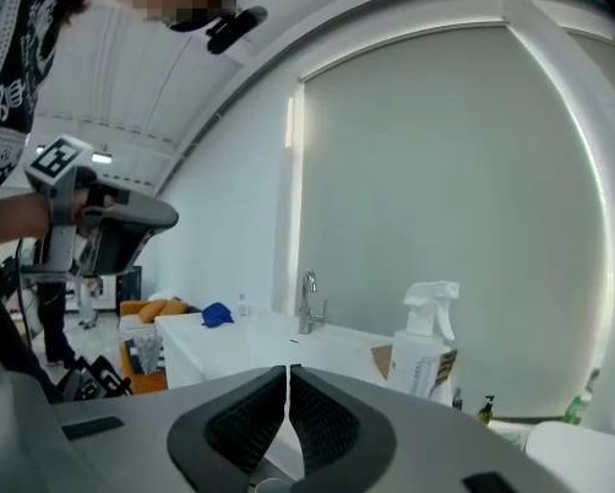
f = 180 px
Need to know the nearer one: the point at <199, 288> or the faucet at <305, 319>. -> the faucet at <305, 319>
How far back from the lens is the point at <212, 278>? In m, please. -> 1.310 meters
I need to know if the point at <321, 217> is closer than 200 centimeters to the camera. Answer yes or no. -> yes
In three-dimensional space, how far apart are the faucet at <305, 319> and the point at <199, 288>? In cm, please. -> 123.9 centimeters
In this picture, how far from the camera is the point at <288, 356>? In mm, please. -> 519 millimeters
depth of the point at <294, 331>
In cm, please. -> 69.7 centimeters
